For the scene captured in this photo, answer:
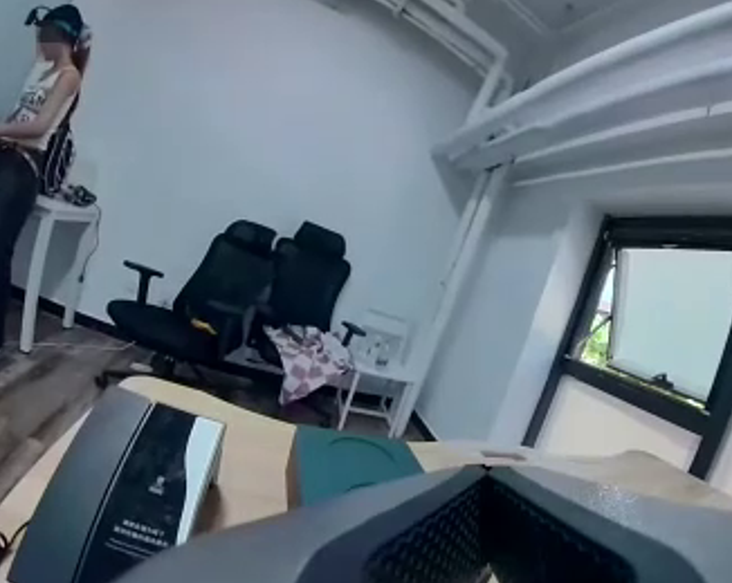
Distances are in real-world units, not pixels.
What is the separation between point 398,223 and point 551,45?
6.093 ft

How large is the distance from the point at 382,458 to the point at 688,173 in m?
1.54

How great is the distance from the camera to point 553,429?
1.59 m

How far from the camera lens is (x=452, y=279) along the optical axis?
7.070 feet

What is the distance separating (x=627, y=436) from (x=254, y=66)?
310.1 centimetres

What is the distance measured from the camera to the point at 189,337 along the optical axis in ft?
5.58

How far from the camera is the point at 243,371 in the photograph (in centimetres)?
225.3

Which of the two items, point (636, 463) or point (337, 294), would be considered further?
point (337, 294)

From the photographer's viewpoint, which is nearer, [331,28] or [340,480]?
[340,480]

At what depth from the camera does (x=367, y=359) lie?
2183 mm

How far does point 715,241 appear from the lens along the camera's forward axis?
943 millimetres

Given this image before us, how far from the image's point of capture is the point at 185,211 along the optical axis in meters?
2.21

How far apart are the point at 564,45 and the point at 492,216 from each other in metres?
1.47

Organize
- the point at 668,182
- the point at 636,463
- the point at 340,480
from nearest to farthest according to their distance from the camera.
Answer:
1. the point at 340,480
2. the point at 636,463
3. the point at 668,182

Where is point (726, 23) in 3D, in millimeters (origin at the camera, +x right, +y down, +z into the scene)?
(881, -787, 432)

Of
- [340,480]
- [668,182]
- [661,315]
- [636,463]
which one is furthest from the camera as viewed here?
[661,315]

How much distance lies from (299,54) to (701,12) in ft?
7.72

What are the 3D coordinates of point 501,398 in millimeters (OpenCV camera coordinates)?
(688, 573, 1639)

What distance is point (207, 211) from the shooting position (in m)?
2.24

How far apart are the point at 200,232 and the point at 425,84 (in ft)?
6.23

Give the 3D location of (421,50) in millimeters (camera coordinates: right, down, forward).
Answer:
(303, -1892, 2369)

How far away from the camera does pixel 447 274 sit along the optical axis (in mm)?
2227

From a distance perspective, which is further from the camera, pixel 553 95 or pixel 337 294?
pixel 337 294
